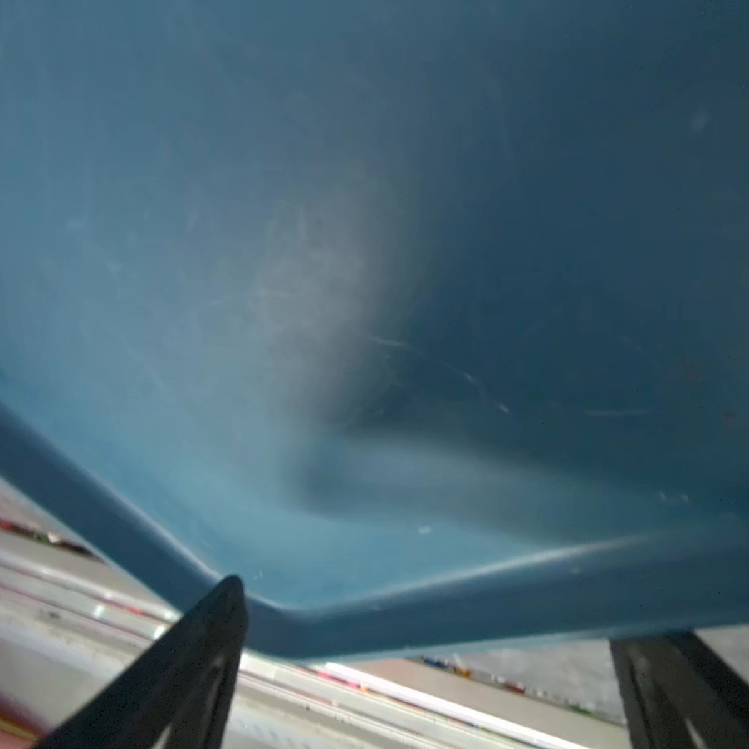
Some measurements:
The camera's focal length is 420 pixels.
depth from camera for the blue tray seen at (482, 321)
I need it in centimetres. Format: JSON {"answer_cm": 7.0}
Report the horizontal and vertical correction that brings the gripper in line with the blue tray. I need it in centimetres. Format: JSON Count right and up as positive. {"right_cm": 0.9, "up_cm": 6.3}
